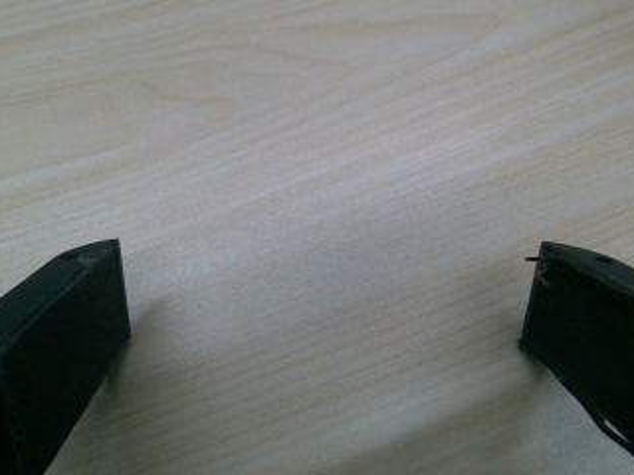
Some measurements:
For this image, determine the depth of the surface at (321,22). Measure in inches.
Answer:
Approximately 5.9 inches.
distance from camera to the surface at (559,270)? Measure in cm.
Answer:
Depth: 7.8 centimetres.
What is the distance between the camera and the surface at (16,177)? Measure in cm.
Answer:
11.7 centimetres from the camera.
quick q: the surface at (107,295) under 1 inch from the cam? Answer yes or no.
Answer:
no
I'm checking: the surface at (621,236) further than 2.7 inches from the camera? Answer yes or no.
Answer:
yes
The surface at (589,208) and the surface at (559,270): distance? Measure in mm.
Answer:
59 millimetres
